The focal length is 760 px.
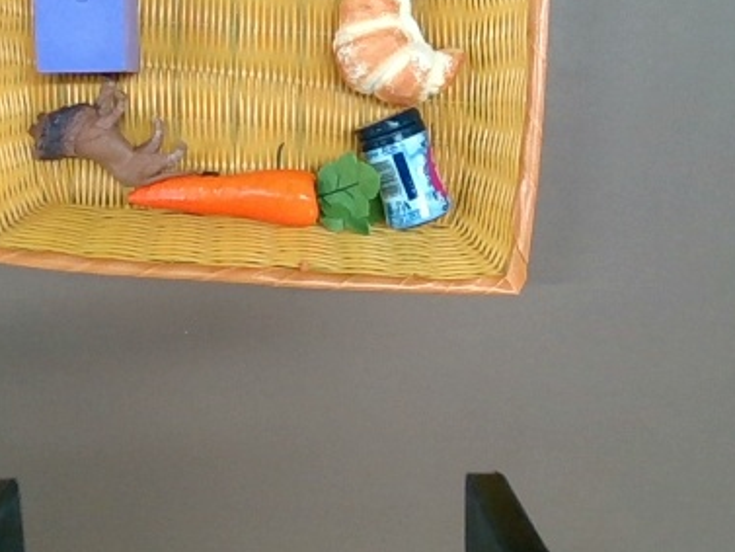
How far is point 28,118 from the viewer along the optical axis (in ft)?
1.74

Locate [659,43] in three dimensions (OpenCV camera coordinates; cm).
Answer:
(21.5, -17.2, 56.5)

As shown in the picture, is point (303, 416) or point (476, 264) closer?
point (476, 264)

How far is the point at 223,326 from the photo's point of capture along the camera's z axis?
59.1 cm

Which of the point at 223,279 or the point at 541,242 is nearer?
the point at 223,279

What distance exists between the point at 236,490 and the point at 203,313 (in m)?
0.15

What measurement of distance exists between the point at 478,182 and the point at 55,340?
1.149 feet

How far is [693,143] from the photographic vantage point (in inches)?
23.02

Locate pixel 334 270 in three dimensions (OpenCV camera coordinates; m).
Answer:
(-0.024, -0.005, 0.532)

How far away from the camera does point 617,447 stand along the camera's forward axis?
63.9 centimetres

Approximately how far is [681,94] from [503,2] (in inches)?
6.29

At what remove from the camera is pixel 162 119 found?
54.4 centimetres

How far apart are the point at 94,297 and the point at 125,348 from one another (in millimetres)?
47

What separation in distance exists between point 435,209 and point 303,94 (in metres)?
0.13

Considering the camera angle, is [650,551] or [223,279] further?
[650,551]

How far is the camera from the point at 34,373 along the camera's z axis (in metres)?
0.59

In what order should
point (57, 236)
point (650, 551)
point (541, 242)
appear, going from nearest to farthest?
point (57, 236) → point (541, 242) → point (650, 551)

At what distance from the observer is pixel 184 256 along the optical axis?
20.71 inches

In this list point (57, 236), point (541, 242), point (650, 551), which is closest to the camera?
point (57, 236)

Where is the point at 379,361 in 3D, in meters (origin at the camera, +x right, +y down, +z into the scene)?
(0.008, 0.067, 0.607)

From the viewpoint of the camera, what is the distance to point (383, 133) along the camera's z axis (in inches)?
20.83

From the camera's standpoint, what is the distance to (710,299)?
0.61 meters

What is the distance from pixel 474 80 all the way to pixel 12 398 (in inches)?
17.25
